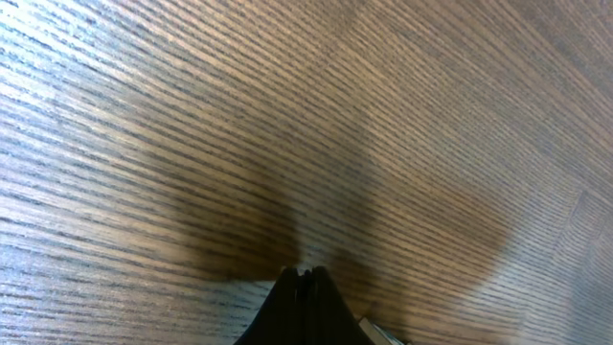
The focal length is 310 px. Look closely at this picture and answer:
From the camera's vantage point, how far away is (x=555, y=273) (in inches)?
6.78

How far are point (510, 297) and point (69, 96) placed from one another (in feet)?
0.658

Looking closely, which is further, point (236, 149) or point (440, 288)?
point (440, 288)

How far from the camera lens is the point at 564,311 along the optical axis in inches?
7.25

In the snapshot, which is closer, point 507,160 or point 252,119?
point 252,119

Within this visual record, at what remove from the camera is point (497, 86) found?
12.8cm

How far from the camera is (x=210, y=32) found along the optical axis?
0.267 feet

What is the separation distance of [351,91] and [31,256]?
0.321ft

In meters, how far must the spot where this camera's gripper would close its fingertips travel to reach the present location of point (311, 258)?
0.012

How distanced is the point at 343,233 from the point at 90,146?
0.079 m

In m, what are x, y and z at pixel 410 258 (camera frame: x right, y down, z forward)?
(0.041, 0.034, 0.125)

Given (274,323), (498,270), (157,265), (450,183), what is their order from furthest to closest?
1. (498,270)
2. (450,183)
3. (157,265)
4. (274,323)

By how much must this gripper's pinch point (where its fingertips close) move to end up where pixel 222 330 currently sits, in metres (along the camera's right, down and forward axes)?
(-0.026, 0.016, 0.003)

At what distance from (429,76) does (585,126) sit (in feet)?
0.360

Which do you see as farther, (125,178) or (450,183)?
(450,183)

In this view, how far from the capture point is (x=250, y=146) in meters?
0.091

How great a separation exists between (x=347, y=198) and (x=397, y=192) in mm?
22

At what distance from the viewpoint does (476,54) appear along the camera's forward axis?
120 millimetres

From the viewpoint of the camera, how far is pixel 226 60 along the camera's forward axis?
8.4cm

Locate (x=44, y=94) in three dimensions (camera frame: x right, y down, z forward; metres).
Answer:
(-0.060, -0.018, 0.070)

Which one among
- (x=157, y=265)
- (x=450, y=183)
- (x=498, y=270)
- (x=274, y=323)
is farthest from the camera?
(x=498, y=270)

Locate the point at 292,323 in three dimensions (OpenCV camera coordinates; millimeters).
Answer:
(-3, 32, 67)

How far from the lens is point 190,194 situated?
8.7 cm

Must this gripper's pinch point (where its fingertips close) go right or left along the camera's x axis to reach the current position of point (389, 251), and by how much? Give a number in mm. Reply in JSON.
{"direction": "right", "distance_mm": 33}

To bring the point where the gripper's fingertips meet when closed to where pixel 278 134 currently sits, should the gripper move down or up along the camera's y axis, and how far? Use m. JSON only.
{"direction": "up", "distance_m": 0.045}

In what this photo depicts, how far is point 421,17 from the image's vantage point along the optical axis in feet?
0.351

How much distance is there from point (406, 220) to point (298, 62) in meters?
0.072
